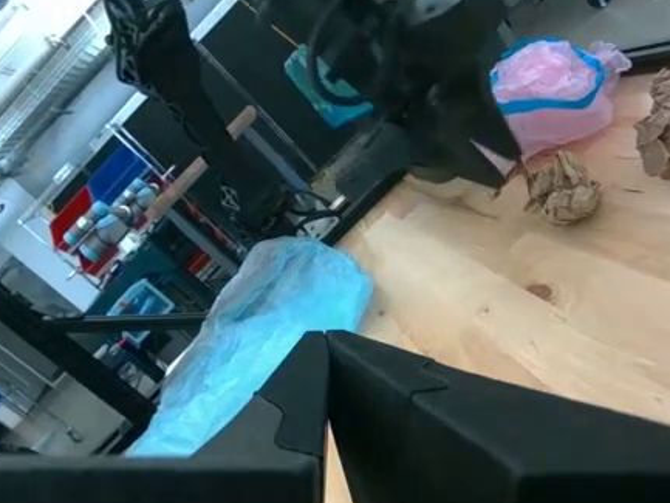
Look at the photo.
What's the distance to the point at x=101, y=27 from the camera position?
4344mm
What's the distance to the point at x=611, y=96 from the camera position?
495mm
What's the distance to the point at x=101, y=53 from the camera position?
4497mm
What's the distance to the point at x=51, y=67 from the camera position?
4285mm
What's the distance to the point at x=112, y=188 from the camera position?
4174mm
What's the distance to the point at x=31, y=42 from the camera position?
3859mm
